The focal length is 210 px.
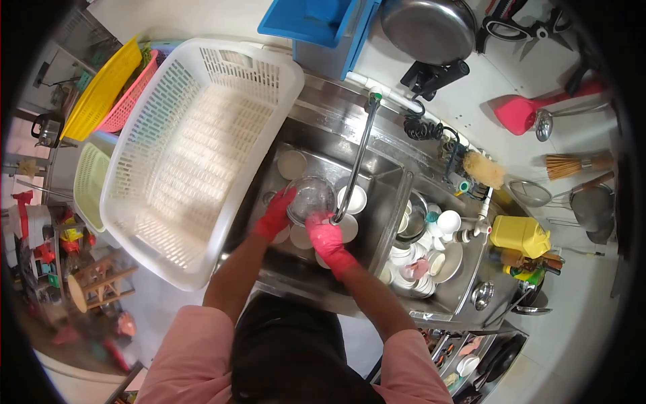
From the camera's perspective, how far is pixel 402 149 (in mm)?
609

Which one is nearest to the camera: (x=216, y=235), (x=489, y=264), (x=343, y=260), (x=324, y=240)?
(x=216, y=235)

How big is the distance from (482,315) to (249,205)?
1292mm

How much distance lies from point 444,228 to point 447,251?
0.568ft

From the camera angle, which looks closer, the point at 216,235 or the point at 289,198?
the point at 216,235

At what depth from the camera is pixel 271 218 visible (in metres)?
0.543

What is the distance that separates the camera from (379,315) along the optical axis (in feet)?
1.167

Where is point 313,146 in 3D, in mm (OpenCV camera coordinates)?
(-17, -256, 813)

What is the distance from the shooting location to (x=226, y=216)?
359 millimetres

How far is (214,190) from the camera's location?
522 mm

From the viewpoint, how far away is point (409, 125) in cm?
43.5

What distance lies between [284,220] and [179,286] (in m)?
0.329

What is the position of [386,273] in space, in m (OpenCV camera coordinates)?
(0.297, 0.277, 0.826)

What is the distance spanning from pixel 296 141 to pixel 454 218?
749mm

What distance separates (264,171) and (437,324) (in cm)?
95.5

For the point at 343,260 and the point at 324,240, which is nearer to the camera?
the point at 343,260

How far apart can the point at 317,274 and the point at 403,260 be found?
368 mm

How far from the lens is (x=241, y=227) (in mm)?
803

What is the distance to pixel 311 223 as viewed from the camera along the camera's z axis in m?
0.558

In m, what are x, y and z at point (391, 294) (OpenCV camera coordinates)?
(0.147, 0.169, 0.369)

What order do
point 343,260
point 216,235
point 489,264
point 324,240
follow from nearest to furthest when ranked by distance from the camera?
1. point 216,235
2. point 343,260
3. point 324,240
4. point 489,264

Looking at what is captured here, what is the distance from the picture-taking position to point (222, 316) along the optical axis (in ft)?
0.933

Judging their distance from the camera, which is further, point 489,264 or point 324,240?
point 489,264
